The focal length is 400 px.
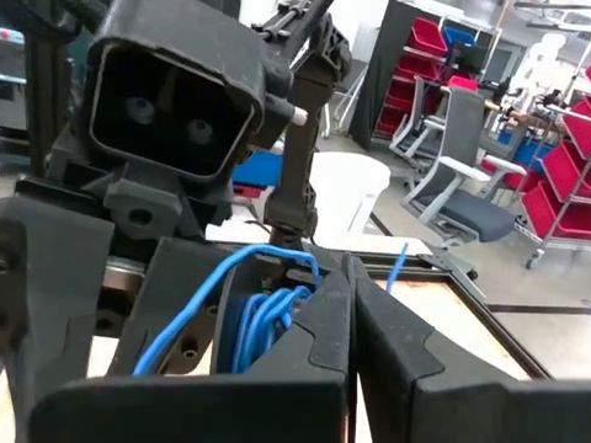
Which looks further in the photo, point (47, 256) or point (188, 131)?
point (188, 131)

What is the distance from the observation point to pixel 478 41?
4.66m

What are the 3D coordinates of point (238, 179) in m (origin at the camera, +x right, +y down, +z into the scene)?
(-0.301, -0.225, 2.132)

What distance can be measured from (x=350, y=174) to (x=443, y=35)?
11.613 feet

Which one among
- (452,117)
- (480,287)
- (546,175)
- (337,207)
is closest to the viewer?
(337,207)

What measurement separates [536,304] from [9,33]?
3.20 metres

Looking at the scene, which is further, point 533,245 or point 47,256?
point 533,245

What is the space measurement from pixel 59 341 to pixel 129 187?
48 mm

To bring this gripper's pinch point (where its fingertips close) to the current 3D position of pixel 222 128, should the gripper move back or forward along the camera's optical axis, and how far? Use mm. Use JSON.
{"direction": "forward", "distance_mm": 31}

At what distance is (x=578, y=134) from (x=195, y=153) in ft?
10.93

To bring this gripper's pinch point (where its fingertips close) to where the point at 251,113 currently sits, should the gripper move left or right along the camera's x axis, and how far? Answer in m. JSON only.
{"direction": "left", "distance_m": 0.030}

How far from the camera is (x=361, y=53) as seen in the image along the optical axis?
15.942 feet

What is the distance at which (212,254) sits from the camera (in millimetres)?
128

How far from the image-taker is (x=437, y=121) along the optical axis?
135.00 inches

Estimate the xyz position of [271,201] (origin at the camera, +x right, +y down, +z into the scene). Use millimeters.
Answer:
(-39, -34, 665)

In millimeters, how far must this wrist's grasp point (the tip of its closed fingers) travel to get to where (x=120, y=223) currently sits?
77

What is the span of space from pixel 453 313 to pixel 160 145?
2.372ft

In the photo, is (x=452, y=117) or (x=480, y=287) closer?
(x=452, y=117)

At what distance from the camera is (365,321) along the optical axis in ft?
0.26

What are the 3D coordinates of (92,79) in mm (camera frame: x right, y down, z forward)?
(-61, -43, 123)

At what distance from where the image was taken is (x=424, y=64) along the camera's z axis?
4.30 meters

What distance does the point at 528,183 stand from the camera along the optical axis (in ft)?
10.27

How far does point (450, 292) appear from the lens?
80.6 centimetres

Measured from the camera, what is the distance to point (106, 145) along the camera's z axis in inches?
5.30

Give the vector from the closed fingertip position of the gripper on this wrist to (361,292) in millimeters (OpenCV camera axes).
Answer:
(-1, -3, -19)

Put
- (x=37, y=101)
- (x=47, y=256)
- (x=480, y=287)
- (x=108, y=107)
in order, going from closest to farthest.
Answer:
(x=47, y=256) → (x=108, y=107) → (x=37, y=101) → (x=480, y=287)
